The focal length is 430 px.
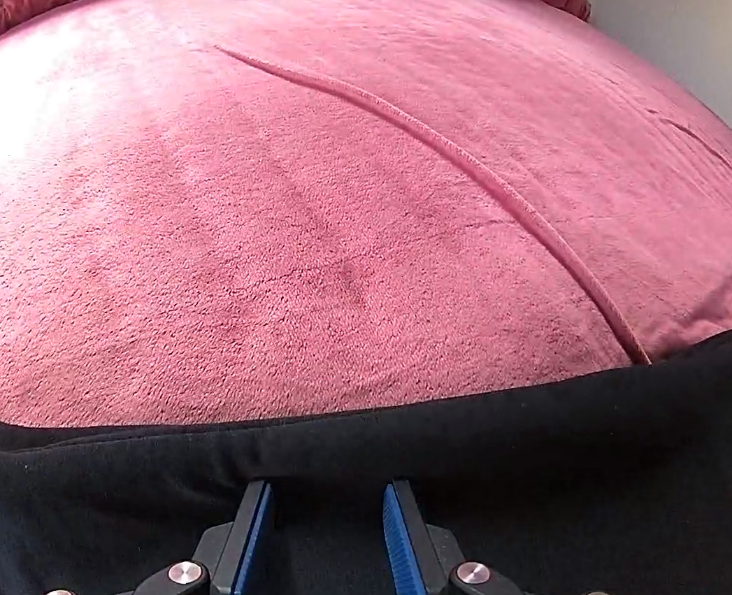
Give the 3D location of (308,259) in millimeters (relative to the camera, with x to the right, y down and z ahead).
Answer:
(-21, -14, 159)

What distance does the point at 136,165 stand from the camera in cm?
18.4

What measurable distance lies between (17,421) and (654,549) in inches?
9.00

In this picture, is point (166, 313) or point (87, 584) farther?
point (166, 313)

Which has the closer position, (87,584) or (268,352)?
(87,584)

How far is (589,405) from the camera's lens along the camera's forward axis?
123mm

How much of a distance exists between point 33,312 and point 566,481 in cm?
20.1

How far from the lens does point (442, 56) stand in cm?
29.1

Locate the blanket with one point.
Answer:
(442, 145)

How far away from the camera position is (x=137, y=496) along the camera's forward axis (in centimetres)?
9.7

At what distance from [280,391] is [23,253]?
0.135 meters

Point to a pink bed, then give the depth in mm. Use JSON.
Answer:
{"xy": [266, 202], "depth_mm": 175}

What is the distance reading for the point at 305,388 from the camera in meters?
0.130

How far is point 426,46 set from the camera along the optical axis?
0.300m

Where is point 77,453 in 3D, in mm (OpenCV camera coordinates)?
(-81, 41, 97)

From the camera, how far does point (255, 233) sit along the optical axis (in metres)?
0.164

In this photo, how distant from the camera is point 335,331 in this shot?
143mm

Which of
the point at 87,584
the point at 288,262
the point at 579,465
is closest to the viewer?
the point at 87,584

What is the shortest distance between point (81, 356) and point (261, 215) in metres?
0.088
